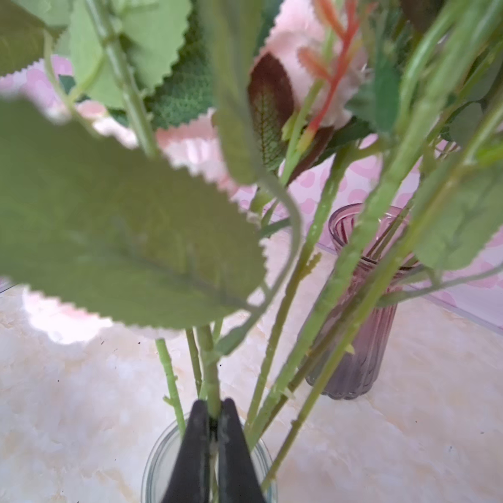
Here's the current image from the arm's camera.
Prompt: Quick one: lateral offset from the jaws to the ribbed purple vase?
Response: right: 16.8 cm

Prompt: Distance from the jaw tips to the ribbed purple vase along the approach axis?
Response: about 16.8 cm

